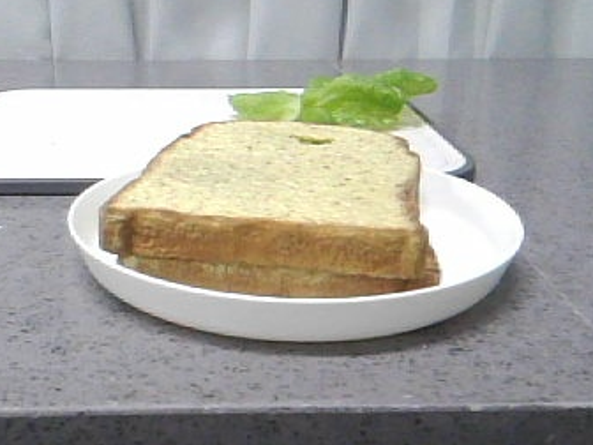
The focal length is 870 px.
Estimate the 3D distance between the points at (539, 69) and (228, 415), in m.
0.74
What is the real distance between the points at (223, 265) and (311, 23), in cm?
58.7
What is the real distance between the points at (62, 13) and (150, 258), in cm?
58.4
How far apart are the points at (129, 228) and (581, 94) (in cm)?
73.9
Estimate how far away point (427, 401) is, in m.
0.26
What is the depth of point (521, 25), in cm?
83.7
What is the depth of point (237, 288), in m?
0.31
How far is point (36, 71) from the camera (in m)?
0.85
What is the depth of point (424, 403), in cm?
26.4
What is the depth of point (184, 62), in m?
0.85
